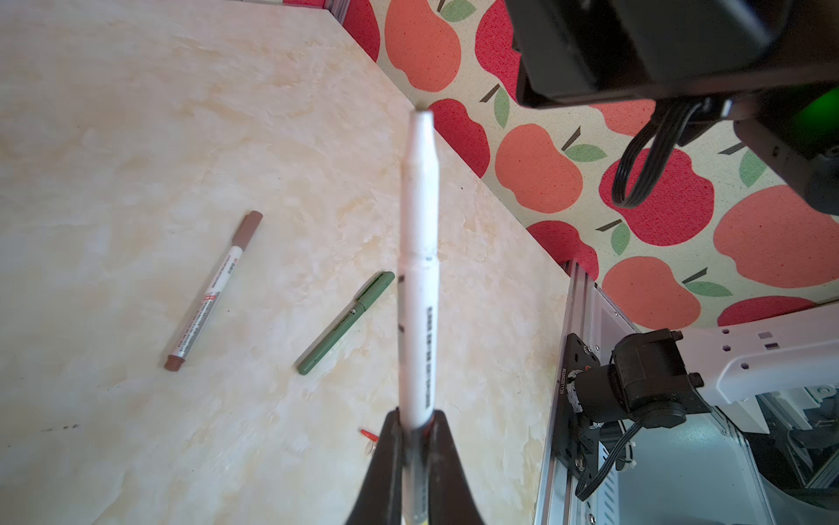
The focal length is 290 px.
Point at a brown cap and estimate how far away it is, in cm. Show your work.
Pixel: (249, 225)
Opposite edges: (237, 246), (257, 211)
Size in the image = √((257 - 237)² + (246 - 211)²) = 40 px
Real size ≈ 3.8 cm
Depth = focal length · real size / size in the image = 290 · 3.8 / 40 = 27.6 cm
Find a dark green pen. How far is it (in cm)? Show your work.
Pixel: (368, 296)
Opposite edges: (298, 371), (391, 271)
Size in the image = √((391 - 298)² + (371 - 271)²) = 137 px
Real size ≈ 13.6 cm
Depth = focal length · real size / size in the image = 290 · 13.6 / 137 = 28.8 cm
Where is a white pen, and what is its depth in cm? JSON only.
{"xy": [417, 283], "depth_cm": 6.9}
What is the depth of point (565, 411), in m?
0.393
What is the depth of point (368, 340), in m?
0.298
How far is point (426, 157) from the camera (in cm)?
5.8
